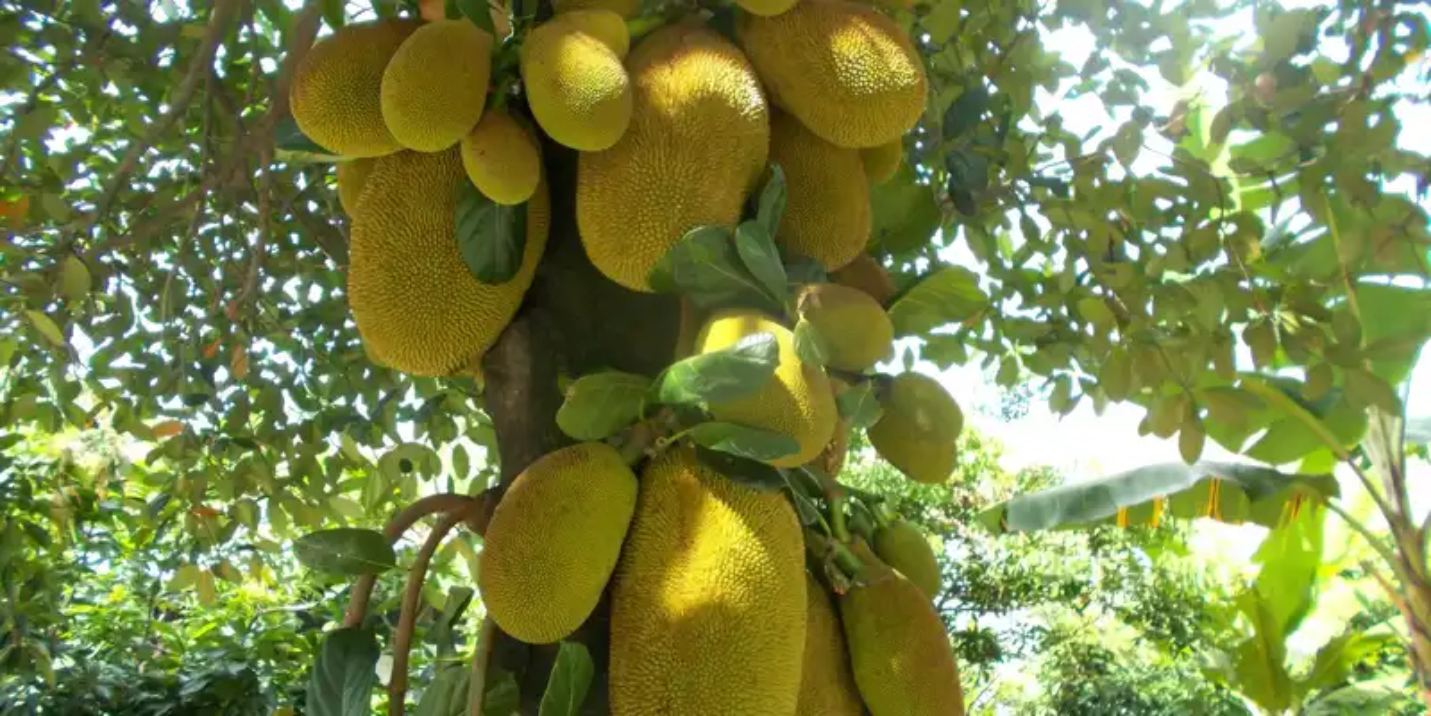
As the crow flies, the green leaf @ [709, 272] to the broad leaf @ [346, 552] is sixty-one centimetres.
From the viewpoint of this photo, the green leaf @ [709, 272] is one hundred eighty-nine centimetres away.
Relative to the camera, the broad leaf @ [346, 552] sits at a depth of one hundred ninety-seven centimetres.
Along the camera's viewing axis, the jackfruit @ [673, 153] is one hundred ninety-five centimetres out.
